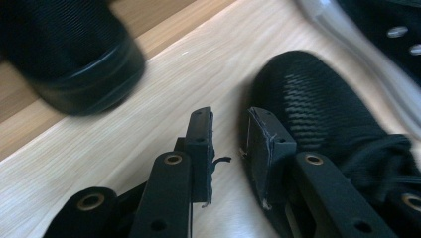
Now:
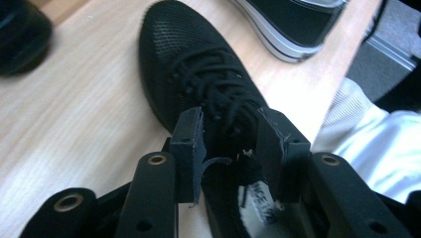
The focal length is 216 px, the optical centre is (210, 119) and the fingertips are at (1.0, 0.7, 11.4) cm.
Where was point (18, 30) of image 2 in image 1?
[114, 68]
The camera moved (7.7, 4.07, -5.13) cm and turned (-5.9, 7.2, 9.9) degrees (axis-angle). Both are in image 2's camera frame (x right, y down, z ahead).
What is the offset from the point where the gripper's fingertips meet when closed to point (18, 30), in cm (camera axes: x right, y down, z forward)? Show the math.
Match in image 1: (114, 68)
Lens distortion: small
Corrected for the turn = (114, 68) rotated by (5.9, -7.2, -9.9) degrees = (66, 61)
Disparity in x = 66 − 18 = 48 px
Pixels from centre = 66 − 210 = -144 px
Depth = (focal length × move right − pixels from centre × move ahead) / disparity = (216 × 7.7 − (-144) × (-5.13)) / 48 = (1663.2 − 738.72) / 48 = 924.48 / 48 = 19.3 cm
Right of the camera ≈ -17.3 cm
Down from the camera ≈ -8.0 cm
Offset = (right, down, depth) − fingertips = (-17.3, -8.0, 19.3) − (1.0, 0.7, 11.4) = (-18.3, -8.7, 7.9) cm
Between the fingers? no
